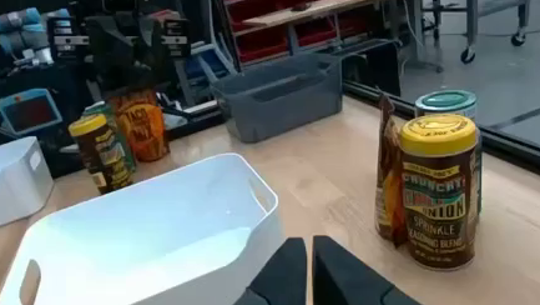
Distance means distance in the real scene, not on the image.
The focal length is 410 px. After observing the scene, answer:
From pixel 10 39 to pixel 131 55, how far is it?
2503mm

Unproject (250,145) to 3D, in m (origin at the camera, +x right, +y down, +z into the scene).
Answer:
(-0.030, -0.009, 0.618)

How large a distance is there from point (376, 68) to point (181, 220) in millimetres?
2397

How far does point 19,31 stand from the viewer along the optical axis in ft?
8.105

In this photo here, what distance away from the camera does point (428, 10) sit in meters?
3.824

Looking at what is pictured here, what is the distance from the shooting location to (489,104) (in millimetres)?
2513

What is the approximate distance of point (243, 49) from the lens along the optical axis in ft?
12.814

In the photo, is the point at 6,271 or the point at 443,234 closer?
the point at 443,234

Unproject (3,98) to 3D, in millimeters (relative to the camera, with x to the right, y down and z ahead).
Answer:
(-1621, -327, 2462)

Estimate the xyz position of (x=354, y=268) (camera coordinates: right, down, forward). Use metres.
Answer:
(0.018, 0.024, 0.083)

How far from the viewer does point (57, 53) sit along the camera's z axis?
509 mm

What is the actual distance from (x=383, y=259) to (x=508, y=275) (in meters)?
0.088

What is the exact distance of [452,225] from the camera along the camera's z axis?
28.2 cm

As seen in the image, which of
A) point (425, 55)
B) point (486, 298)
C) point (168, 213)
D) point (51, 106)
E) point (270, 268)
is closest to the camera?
point (270, 268)

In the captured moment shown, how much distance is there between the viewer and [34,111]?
2.491m

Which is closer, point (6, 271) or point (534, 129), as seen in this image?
point (6, 271)

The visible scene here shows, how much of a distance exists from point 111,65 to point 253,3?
3.627 meters

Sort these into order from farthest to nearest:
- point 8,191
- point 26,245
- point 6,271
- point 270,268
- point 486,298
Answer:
point 8,191, point 6,271, point 26,245, point 486,298, point 270,268

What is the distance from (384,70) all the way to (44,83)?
6.905ft

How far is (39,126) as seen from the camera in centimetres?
251.6

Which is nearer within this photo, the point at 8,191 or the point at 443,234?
the point at 443,234

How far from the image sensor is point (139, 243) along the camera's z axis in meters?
0.380

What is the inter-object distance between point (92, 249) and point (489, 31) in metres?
4.429
